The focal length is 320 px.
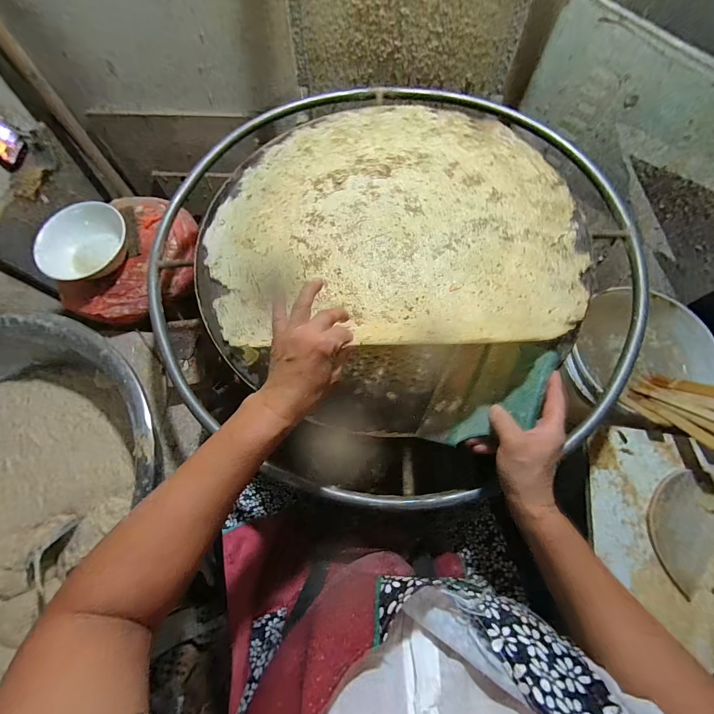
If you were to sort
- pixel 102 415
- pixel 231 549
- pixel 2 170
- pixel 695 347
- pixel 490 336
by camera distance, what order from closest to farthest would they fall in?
pixel 490 336 < pixel 231 549 < pixel 102 415 < pixel 695 347 < pixel 2 170

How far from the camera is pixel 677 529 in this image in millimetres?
535

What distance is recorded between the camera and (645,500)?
1.809 feet

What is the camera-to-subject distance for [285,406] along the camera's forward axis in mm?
306

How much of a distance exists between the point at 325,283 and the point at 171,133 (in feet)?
2.727

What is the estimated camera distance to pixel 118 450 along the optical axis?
1.934 ft

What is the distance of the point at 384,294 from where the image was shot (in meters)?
0.502

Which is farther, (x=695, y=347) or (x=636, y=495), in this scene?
(x=695, y=347)

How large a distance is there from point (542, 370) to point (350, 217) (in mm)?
385

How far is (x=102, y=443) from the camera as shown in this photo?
593 mm

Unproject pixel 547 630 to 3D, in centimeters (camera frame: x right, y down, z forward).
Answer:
(14.1, 20.2, 23.9)

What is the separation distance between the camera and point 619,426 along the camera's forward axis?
589 mm

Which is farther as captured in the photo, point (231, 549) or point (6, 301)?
point (6, 301)

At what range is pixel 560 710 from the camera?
0.622 feet

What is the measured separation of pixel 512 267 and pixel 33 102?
47.28 inches

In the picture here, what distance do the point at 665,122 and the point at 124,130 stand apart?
1.302 meters

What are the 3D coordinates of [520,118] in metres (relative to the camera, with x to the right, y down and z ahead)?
(0.333, -0.485, 0.658)

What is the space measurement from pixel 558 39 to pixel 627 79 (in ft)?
0.548

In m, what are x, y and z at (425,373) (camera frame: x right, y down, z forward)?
(0.097, 0.024, 0.462)

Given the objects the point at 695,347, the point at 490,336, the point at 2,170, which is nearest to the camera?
the point at 490,336

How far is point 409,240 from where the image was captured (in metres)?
0.533

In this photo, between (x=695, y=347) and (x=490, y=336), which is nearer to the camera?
(x=490, y=336)

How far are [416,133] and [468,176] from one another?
0.482 ft
